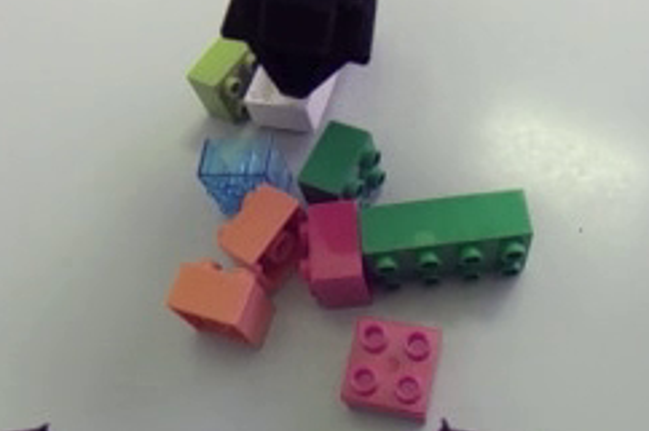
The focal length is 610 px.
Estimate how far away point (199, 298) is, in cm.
23.0
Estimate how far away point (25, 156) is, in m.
0.340
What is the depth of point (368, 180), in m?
0.246
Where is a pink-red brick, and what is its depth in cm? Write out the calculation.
Location: (392, 368)
Edge pixels: (381, 414), (400, 322)
Span in pixels = sqrt((400 - 381)^2 + (414 - 322)^2) = 94 px
True span ≈ 3.4 cm
Distance = focal length * true span / span in pixels = 610 * 3.4 / 94 = 22.1 cm
